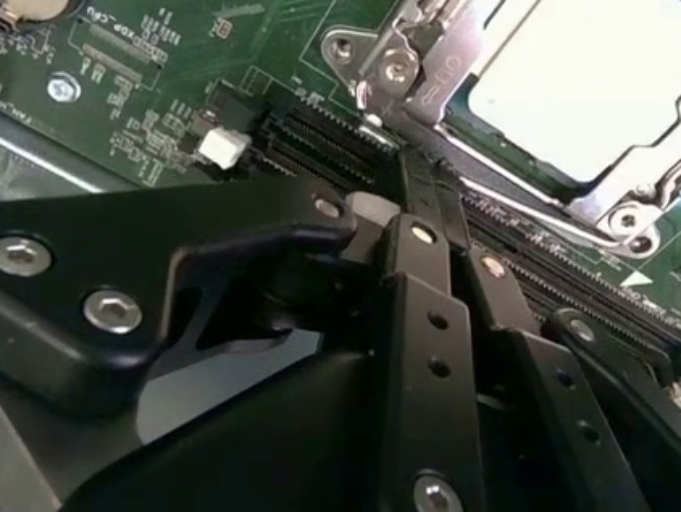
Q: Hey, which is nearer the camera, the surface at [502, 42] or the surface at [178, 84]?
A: The surface at [502, 42]
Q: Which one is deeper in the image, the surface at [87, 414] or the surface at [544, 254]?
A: The surface at [544, 254]
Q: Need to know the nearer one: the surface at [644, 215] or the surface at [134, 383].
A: The surface at [134, 383]
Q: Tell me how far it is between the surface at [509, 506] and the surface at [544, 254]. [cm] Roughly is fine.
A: 10cm
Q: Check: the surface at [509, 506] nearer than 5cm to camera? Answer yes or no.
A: No
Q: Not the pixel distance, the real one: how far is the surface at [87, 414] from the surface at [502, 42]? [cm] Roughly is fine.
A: 11cm
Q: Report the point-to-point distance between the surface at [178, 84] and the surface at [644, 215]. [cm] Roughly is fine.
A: 12cm
